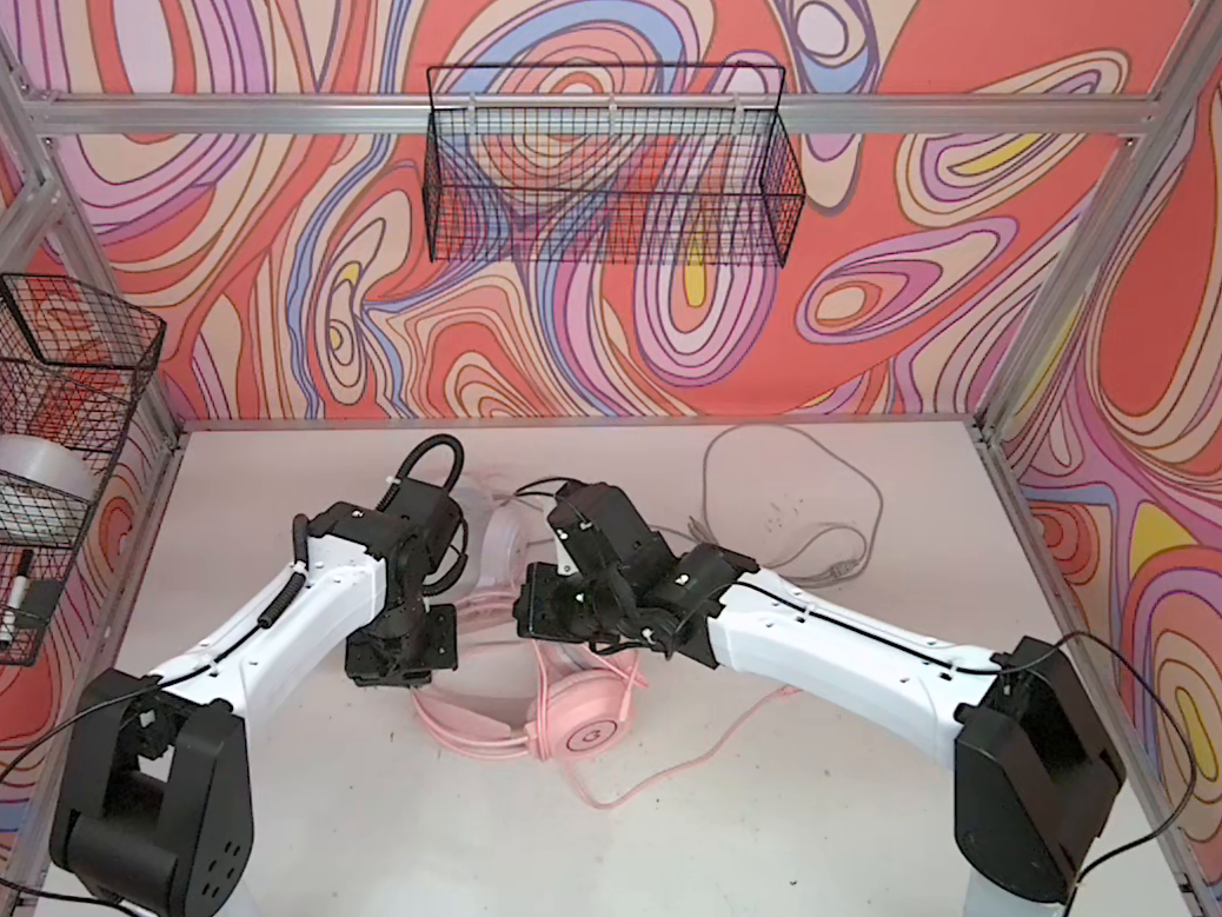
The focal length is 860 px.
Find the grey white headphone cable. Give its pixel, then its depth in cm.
(880, 516), 114.1 cm
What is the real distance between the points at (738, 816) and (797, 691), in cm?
16.2
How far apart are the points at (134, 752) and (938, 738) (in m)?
0.473
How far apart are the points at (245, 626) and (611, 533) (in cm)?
27.2
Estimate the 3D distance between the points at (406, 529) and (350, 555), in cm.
5.3
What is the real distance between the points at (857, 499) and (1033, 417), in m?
0.289
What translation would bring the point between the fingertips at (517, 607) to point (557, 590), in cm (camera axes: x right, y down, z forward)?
3.8, -2.7, -9.6
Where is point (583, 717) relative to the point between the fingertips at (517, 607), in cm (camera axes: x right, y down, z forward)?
6.3, 9.2, -7.1
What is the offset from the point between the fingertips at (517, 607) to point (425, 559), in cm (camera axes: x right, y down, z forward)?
-6.7, -5.9, -17.8
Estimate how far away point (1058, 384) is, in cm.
114.6
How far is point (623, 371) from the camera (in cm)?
122.6
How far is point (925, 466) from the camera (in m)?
1.209
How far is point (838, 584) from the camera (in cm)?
106.6
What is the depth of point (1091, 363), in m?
1.077
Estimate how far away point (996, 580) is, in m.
1.076
